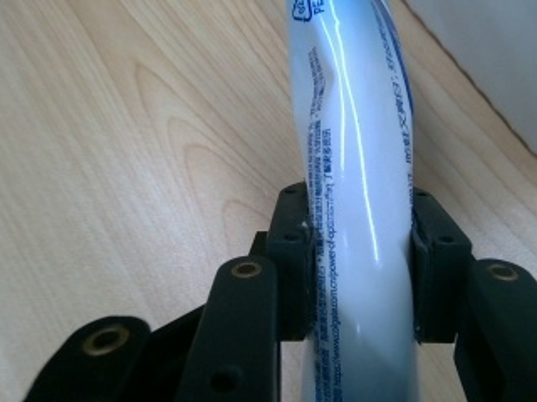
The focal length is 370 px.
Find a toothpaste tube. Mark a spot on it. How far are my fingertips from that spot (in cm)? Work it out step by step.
Where the fingertips would meet: at (352, 222), depth ≈ 11.2 cm
Toothpaste tube: at (351, 103), depth ≈ 7.9 cm
Forward = object depth - fingertip depth = 7.9 - 11.2 = -3.3 cm
Right of the fingertips ≈ -0.3 cm
Down from the fingertips ≈ -2.8 cm
Total distance = sqrt(forward^2 + right^2 + down^2) = sqrt((-3.3)^2 + (-0.3)^2 + (-2.8)^2) = 4.3 cm
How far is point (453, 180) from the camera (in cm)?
14.4
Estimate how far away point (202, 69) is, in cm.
15.7
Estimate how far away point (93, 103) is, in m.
0.155
